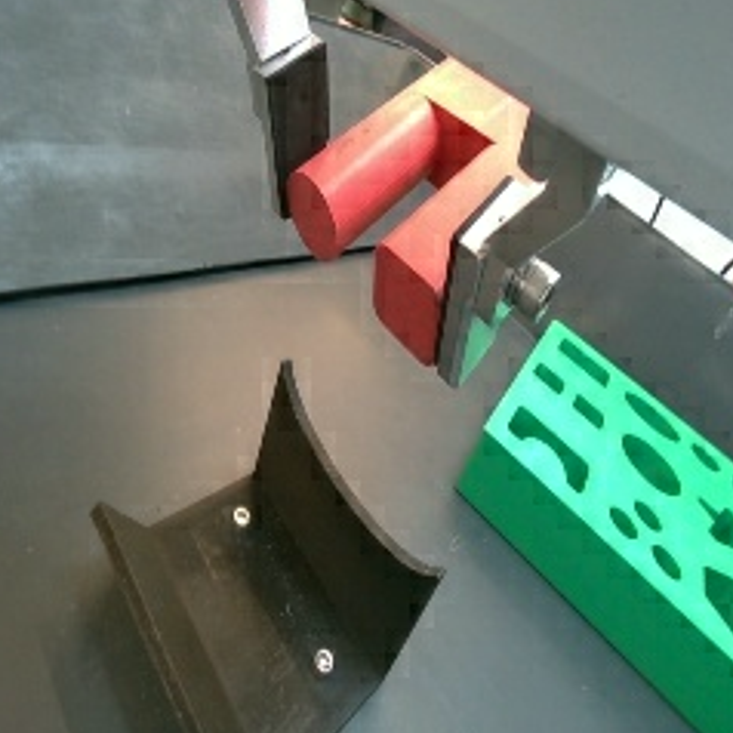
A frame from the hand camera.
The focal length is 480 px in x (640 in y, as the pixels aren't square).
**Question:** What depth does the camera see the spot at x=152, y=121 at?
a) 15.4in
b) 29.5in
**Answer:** a)

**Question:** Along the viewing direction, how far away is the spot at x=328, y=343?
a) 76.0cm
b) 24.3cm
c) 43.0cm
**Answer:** c)

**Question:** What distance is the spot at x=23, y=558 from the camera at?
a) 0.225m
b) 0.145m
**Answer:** a)

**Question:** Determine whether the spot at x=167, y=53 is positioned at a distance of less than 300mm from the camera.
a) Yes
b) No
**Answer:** b)

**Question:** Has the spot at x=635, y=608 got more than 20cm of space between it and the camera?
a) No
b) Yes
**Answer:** b)

